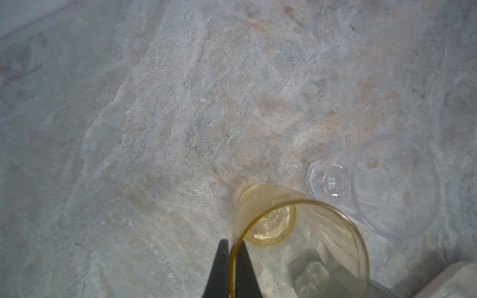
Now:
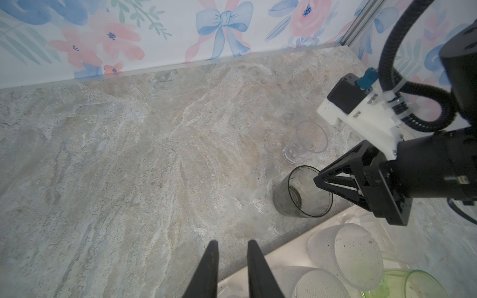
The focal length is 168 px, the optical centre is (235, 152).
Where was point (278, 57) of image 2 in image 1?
out of view
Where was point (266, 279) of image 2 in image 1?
on the gripper
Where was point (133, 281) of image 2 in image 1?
out of view
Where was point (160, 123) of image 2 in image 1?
[39, 187]
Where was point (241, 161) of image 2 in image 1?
[224, 229]
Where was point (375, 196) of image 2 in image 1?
moved
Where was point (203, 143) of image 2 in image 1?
[140, 209]
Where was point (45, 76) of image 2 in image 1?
out of view
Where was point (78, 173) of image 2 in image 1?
out of view
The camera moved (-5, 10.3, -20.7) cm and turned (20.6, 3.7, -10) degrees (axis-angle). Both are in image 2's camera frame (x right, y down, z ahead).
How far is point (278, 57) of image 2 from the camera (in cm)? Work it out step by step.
In image 1: out of view, so can't triangulate
Depth by eye ~ 49.6 cm
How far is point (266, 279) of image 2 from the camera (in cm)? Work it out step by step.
In image 1: it moves with the camera, so can't triangulate
Depth by eye ~ 6.5 cm
